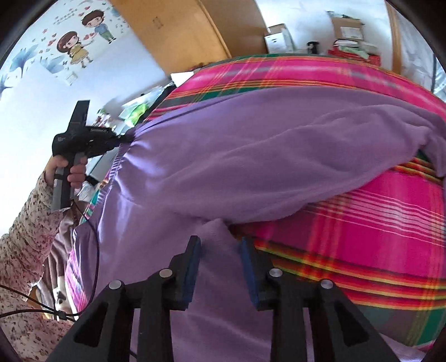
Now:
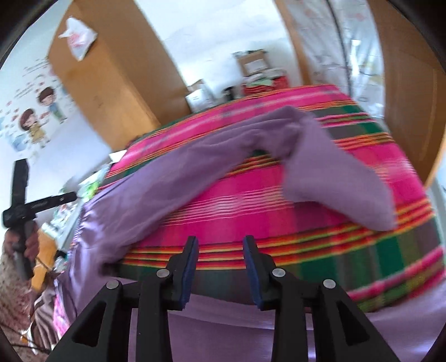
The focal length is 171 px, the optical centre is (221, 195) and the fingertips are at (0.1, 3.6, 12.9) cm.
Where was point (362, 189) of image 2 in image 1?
out of view
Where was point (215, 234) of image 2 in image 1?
[389, 256]
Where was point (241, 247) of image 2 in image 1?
[409, 283]
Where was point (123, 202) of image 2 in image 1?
[205, 138]
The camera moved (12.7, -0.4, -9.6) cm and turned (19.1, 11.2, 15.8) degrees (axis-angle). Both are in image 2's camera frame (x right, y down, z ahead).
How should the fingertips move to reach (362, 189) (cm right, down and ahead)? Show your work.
Match in image 1: out of view, so can't triangulate
Depth: about 12.9 cm
Right of the camera: about 14.4 cm
Down from the camera: about -0.6 cm
Offset = (right, down, depth) - fingertips = (14.4, -0.6, 12.9) - (0.1, 3.6, 12.9) = (14.3, -4.2, 0.0) cm
Between the fingers? no
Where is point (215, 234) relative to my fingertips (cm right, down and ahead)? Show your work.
Match in image 1: (389, 256)
Lens distortion: too large to triangulate
Depth: about 17.9 cm
Right of the camera: about -0.5 cm
Down from the camera: about 4.2 cm
Offset = (right, down, depth) - fingertips = (-0.5, 4.2, 17.9) - (0.1, 3.6, 12.9) = (-0.6, 0.6, 5.0) cm
Between the fingers? no
